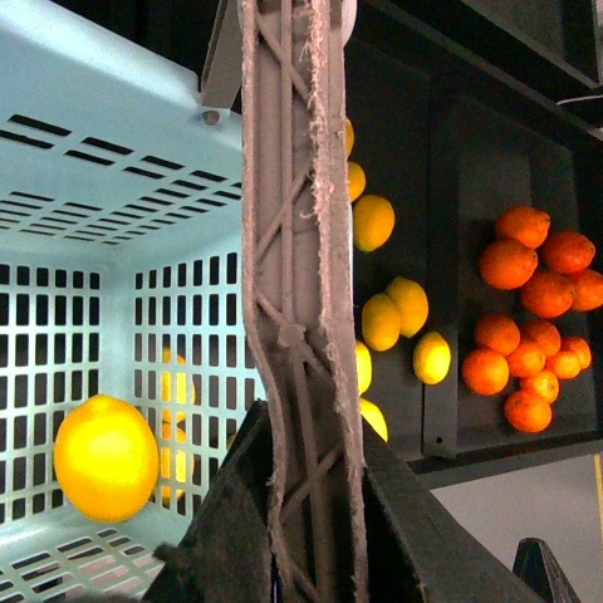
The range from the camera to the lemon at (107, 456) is 12 inches.
